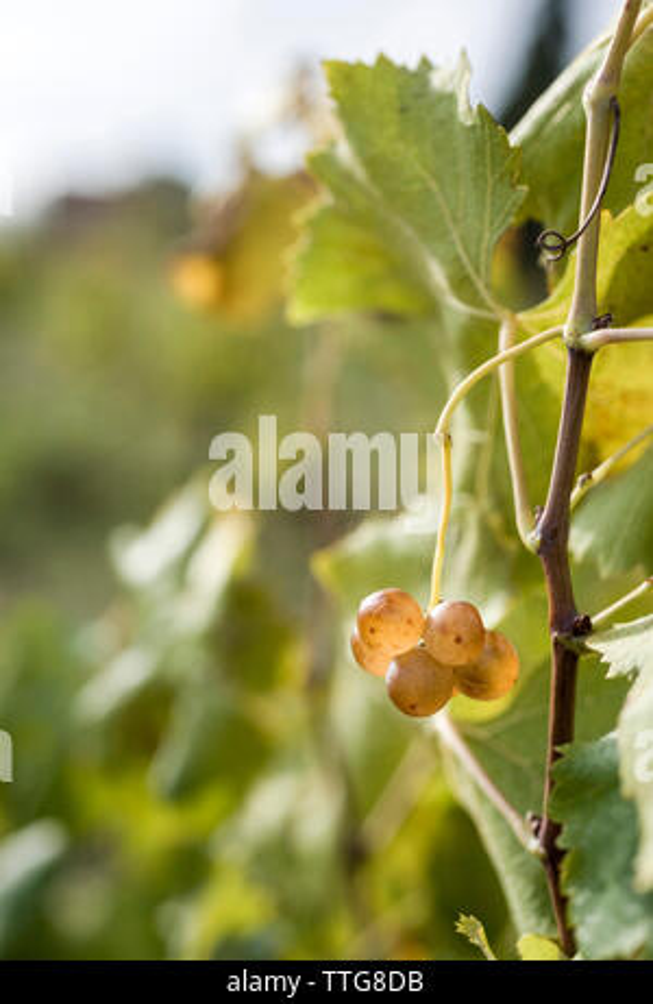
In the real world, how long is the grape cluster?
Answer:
33 mm
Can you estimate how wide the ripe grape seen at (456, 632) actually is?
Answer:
12 mm
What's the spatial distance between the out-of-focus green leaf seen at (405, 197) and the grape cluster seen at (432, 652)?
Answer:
129 mm
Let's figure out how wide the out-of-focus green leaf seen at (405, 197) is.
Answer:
59 mm
